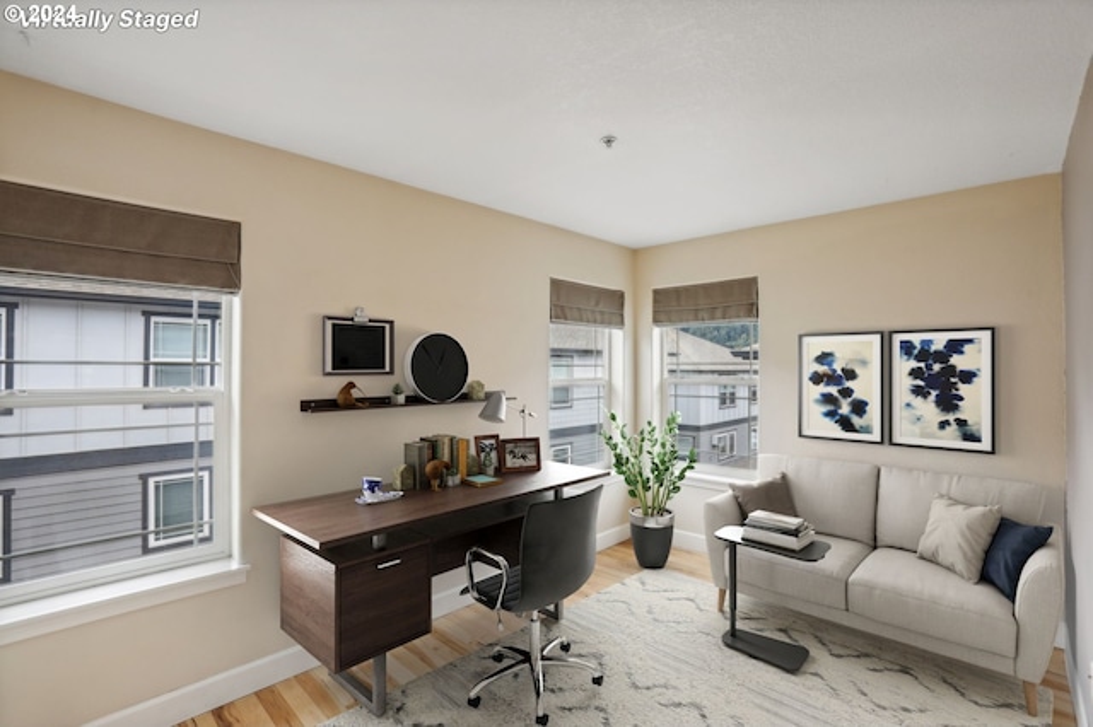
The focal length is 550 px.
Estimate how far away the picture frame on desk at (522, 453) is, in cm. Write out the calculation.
Edge pixels: (498, 455), (541, 455)
Real size ≈ 25.3 cm
Size in pixels = 541 − 498 = 43 px
Depth = focal length × real size ÷ size in pixels = 550 × 25.3 ÷ 43 = 323.6 cm
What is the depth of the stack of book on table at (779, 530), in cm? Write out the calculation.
Edge pixels: (744, 523), (815, 537)
Real size ≈ 36.9 cm
Size in pixels = √((815 − 744)² + (537 − 523)²) = 72 px
Depth = focal length × real size ÷ size in pixels = 550 × 36.9 ÷ 72 = 281.9 cm
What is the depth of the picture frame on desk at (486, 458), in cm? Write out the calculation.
Edge pixels: (486, 434), (486, 475)
Real size ≈ 23.7 cm
Size in pixels = 475 − 434 = 41 px
Depth = focal length × real size ÷ size in pixels = 550 × 23.7 ÷ 41 = 317.9 cm
